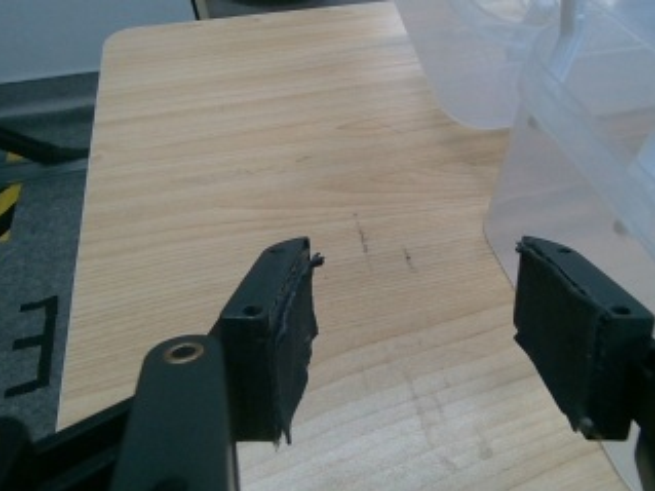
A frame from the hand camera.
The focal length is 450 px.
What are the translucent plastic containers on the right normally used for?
Storing things

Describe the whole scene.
Two black gripper jaws with rough, worn-looking pads are held open above a light wood-grain tabletop. Translucent plastic containers stand on the right side of the table, and the middle of the tabletop is empty apart from a few dark marks. A grey floor with black tape and a bit of yellow and black striping shows on the left.

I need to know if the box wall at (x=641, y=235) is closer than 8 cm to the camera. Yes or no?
no

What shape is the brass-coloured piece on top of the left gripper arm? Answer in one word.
Round

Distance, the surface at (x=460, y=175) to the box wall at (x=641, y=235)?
15.5 cm

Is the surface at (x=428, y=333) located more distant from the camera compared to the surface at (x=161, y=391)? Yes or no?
yes

